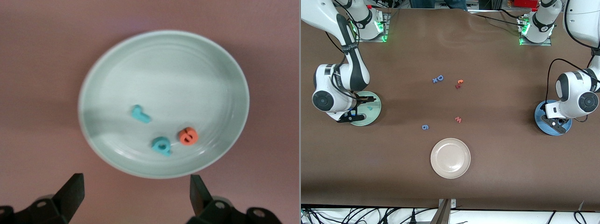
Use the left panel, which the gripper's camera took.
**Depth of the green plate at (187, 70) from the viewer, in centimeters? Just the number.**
20.5

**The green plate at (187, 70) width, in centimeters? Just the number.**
19.4

